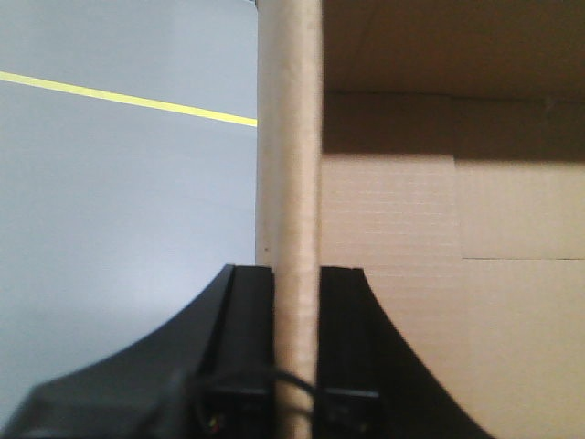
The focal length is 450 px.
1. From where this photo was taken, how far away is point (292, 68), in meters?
Around 0.100 meters.
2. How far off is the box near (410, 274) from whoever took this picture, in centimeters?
Maybe 30.4 centimeters.
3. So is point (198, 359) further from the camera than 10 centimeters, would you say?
no
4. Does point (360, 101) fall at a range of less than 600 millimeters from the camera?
yes
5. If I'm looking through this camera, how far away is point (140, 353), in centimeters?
It's roughly 7.3 centimeters from the lens.
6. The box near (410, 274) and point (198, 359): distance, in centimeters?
Close to 25.4 centimeters.
